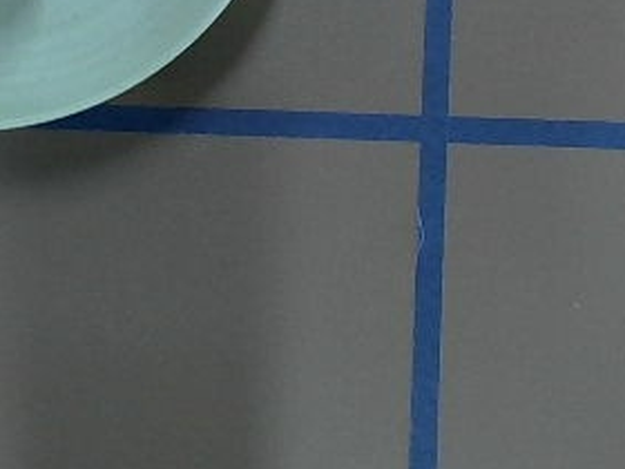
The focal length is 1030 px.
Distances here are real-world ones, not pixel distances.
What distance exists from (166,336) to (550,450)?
150mm

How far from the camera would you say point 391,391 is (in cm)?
39.5

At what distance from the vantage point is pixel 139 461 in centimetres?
39.9

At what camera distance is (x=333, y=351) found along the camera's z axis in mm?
396

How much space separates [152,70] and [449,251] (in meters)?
0.13

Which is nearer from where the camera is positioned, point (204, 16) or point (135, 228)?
point (204, 16)

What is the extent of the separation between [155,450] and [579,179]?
190 millimetres

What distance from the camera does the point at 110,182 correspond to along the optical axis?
39.6cm

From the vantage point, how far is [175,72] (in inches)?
15.47

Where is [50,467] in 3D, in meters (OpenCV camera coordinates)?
(-0.099, 0.087, 0.400)

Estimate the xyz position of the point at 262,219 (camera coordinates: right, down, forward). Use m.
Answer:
(-0.019, -0.006, 0.394)

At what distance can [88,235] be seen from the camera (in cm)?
39.6

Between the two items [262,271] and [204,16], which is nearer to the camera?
[204,16]

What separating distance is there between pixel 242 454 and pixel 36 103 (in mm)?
151

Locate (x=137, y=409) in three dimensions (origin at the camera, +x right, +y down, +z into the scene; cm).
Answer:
(-6.6, 6.6, 39.8)

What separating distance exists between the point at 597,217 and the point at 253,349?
13.9 centimetres

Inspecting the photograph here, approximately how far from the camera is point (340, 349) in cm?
39.5

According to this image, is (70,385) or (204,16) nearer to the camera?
(204,16)

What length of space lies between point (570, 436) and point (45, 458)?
0.20m

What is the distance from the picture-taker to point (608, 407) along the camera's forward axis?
0.39m

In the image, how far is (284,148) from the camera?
39.3 cm
